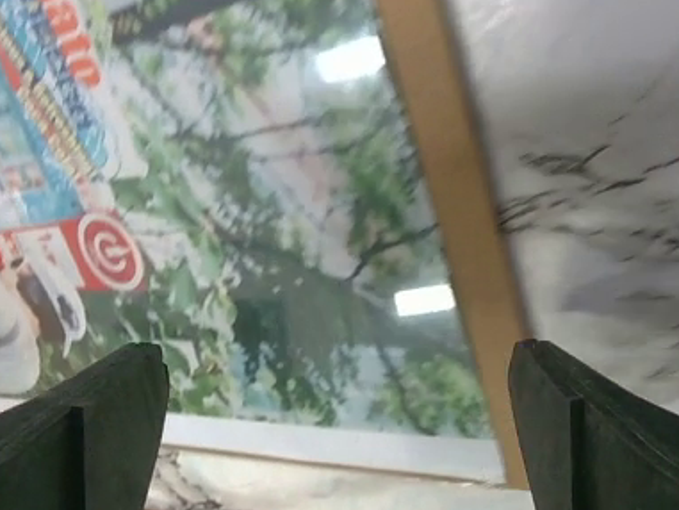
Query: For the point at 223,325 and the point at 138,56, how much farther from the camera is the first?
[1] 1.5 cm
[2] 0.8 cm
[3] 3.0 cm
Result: [3]
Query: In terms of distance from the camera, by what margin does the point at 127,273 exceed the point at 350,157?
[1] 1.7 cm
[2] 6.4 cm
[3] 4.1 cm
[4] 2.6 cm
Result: [2]
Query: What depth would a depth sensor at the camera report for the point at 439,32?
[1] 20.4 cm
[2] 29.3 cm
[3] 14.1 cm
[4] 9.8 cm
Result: [3]
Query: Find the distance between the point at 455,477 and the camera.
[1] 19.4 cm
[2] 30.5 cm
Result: [1]
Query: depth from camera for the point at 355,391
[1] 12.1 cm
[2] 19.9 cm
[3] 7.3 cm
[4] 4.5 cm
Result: [2]
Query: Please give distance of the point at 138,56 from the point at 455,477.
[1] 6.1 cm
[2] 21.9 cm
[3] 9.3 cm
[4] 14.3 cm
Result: [4]
